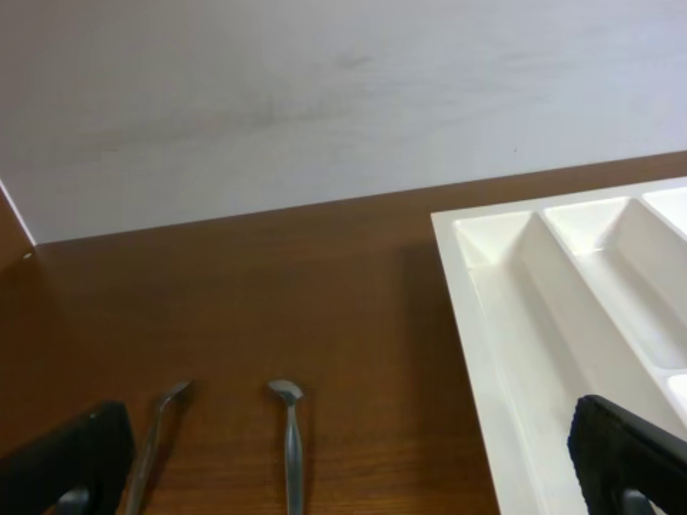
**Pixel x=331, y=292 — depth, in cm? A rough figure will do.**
Around 43 centimeters.

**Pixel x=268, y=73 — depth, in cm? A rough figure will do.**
Around 55 centimeters.

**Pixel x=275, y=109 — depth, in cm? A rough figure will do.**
Around 57 centimeters.

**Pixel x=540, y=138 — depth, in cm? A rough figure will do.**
Around 56 centimeters.

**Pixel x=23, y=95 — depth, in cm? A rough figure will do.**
Around 59 centimeters.

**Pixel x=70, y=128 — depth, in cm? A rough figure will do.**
Around 60 centimeters.

